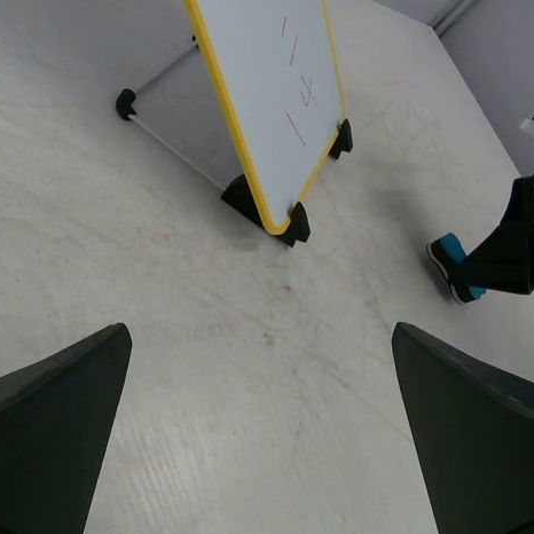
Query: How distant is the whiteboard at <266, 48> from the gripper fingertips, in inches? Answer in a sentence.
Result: Distance from the claw tips to the whiteboard at <266, 48> is estimated at 9.3 inches.
